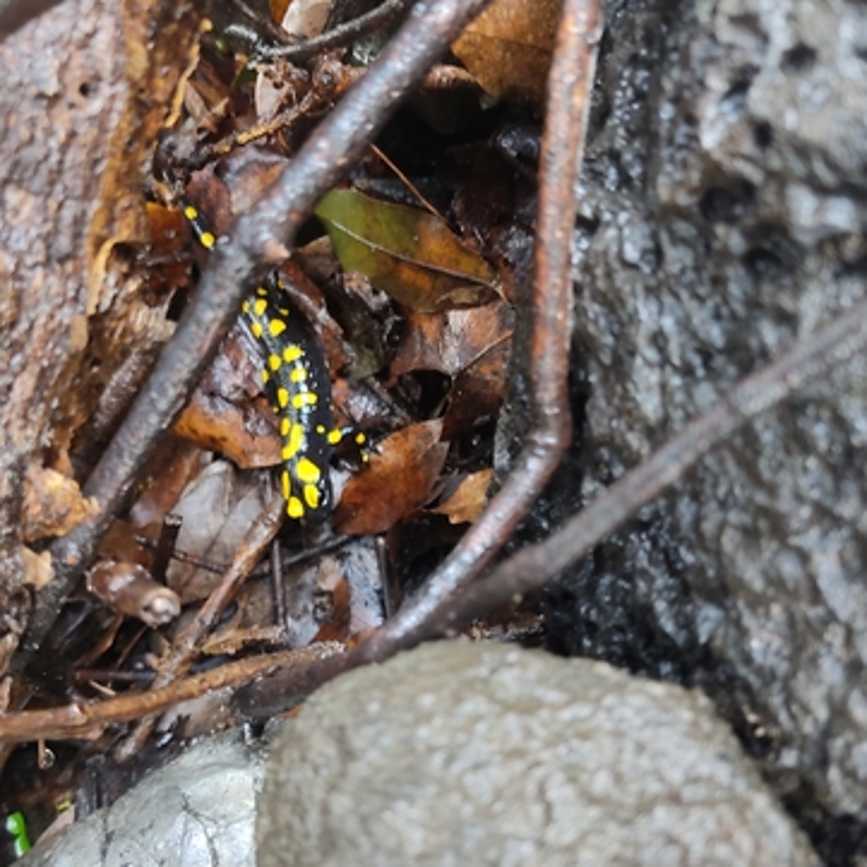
Operator: distance from camera to the dry brown leaf near (515, 42), in cm? Leave out the unit.
Robot: 55.8
Operator: farther from camera: the green leaf near (407, 253) or pixel (46, 512)?
Robot: green leaf near (407, 253)
Operator: Guess how far the thin bare twig near (351, 27) is from the lens. [cm] Leave out the unit.
Robot: 57.7
Operator: Pixel (724, 567) — depth, in cm? Leave out the unit.
Robot: 40.6
Operator: Depth of pixel (784, 620) from the viewer, in cm? Leave out the unit.
Robot: 39.0
